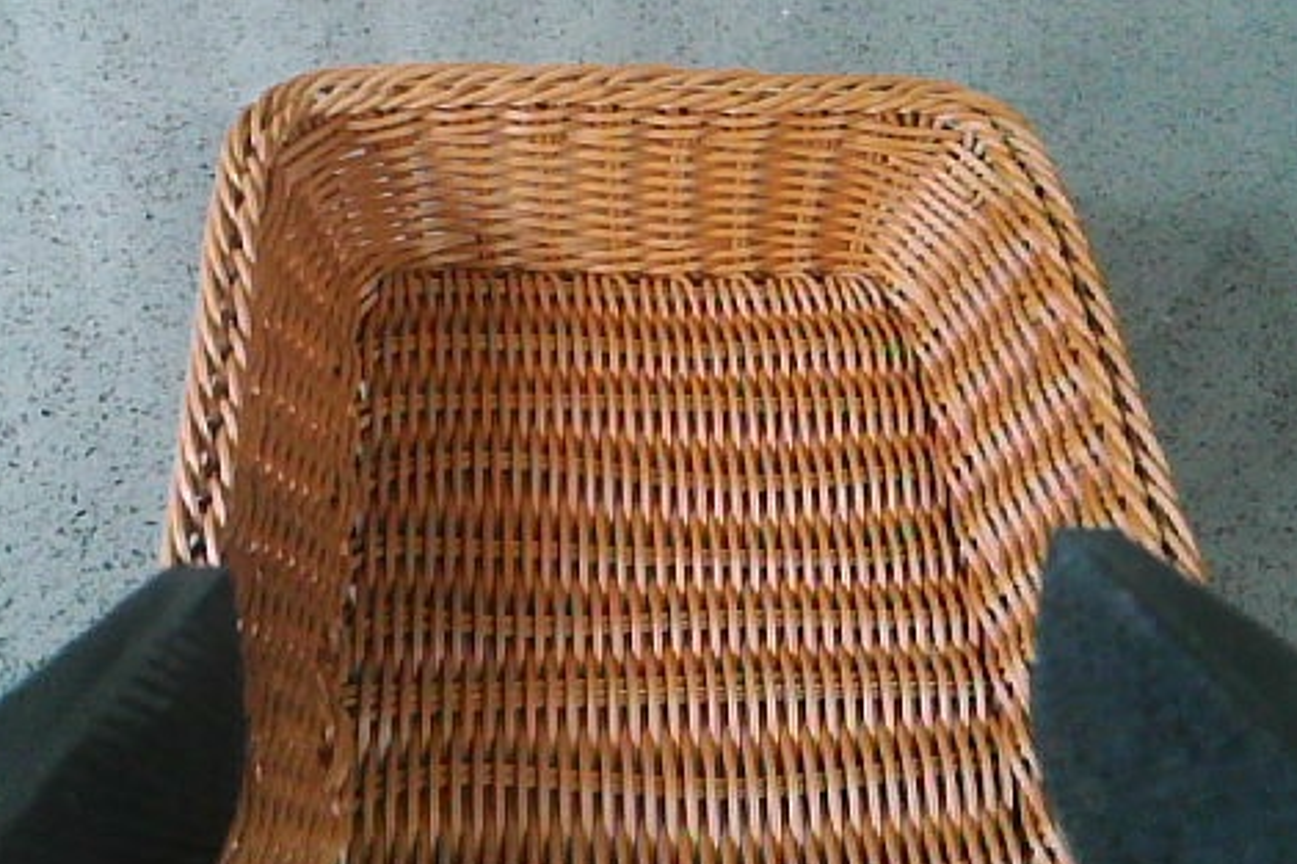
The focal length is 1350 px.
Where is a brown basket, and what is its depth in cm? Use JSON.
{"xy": [649, 420], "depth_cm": 40.0}
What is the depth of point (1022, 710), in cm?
35.2
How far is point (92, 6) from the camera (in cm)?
49.5
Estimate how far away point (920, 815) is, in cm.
33.9
